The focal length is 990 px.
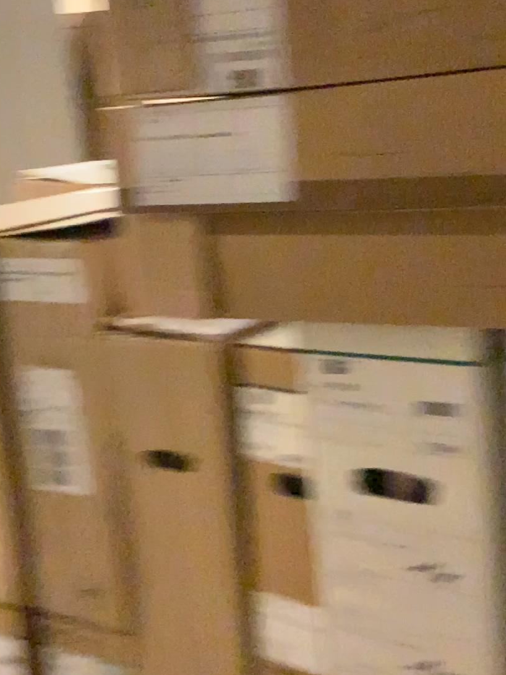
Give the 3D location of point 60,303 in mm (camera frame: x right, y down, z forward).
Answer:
(-289, -52, 1491)

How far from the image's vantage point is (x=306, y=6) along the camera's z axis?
0.86m

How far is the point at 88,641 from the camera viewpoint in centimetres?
167

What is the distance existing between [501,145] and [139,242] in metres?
0.59

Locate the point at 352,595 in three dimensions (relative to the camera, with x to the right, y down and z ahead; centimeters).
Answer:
(11, 28, 108)

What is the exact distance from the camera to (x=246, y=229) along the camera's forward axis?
0.96 m

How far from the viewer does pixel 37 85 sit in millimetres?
3649

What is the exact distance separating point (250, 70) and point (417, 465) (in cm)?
42

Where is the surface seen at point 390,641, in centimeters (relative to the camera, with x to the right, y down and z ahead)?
(15, 32, 106)

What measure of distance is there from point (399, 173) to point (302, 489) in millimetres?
571

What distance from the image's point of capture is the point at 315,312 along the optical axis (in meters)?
0.93

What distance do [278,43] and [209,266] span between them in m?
0.24

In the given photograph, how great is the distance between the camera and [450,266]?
84 centimetres

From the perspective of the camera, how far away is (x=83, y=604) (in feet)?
5.44

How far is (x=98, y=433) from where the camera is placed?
1536mm

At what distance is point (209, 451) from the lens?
4.56ft
